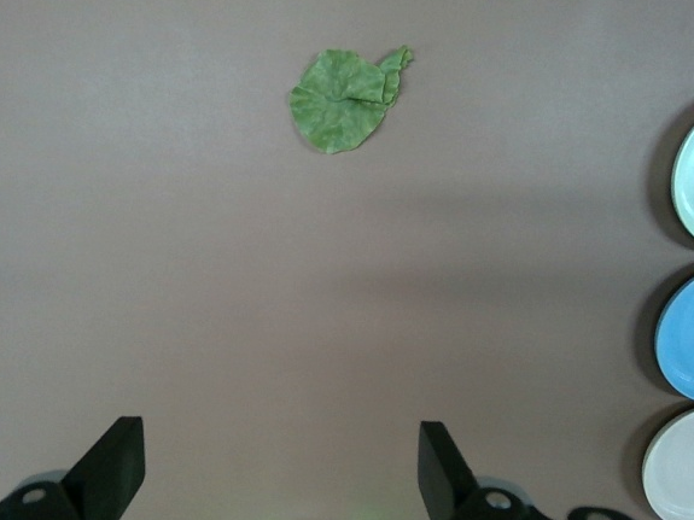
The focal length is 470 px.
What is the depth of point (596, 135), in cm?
55.1
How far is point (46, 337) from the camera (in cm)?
62.9
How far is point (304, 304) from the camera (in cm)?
60.9
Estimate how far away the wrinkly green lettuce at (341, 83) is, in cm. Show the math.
True size ~ 10.3 cm
Edges: (312, 63), (386, 115)
Size in pixels = sqrt((386 - 312)**2 + (115 - 63)**2) = 90 px
Depth = focal length * true size / size in pixels = 470 * 10.3 / 90 = 53.8 cm
